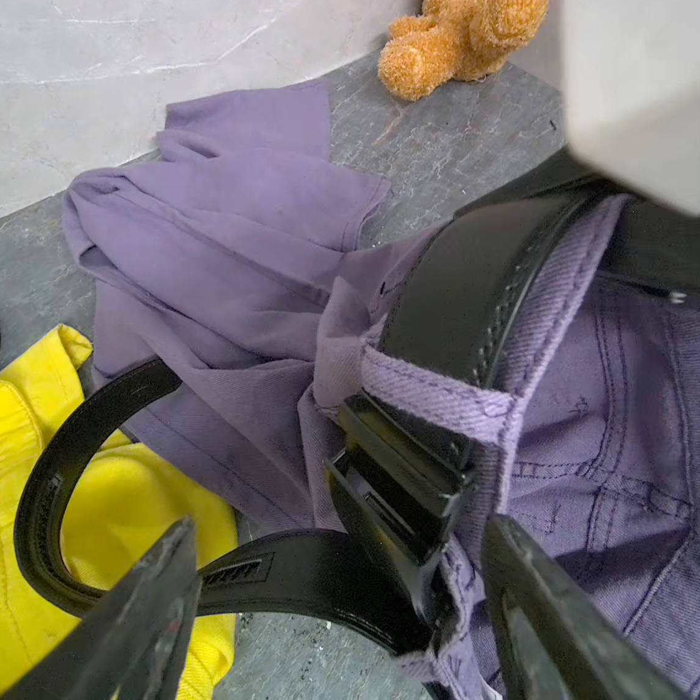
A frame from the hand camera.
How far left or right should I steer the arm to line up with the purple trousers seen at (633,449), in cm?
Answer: Right: 12 centimeters
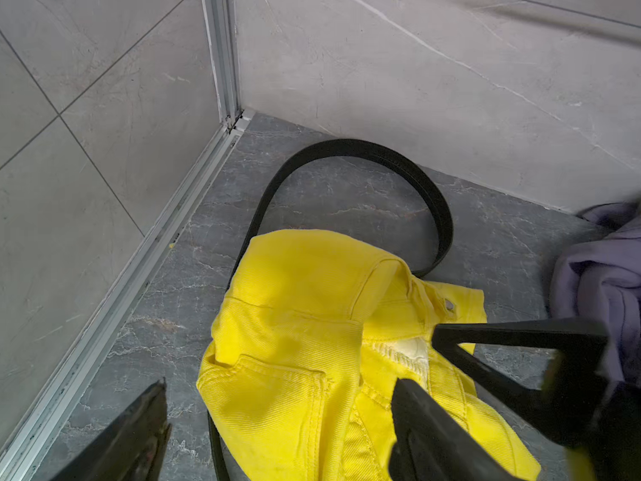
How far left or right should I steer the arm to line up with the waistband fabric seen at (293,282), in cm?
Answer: Right: 1 centimeter
